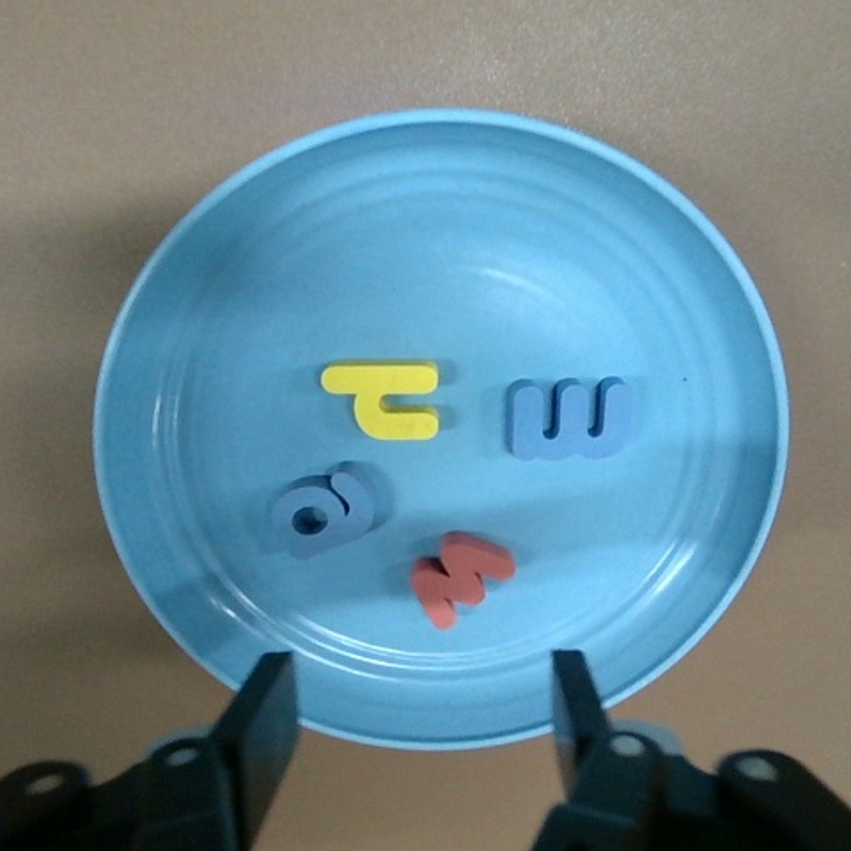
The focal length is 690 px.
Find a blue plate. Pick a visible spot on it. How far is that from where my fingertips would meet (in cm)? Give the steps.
Where the fingertips would meet: at (423, 678), depth ≈ 16.4 cm
Blue plate: at (165, 357), depth ≈ 18.9 cm
Ahead = object depth − fingertip depth = 18.9 − 16.4 = 2.5 cm
Right of the fingertips ≈ -7.3 cm
Down from the fingertips ≈ -7.9 cm
Total distance = √(ahead² + right² + down²) = √(2.5² + (-7.3)² + (-7.9)²) = 11.0 cm
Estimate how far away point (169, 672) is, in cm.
24.3
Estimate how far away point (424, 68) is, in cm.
18.0
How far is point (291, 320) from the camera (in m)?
0.197
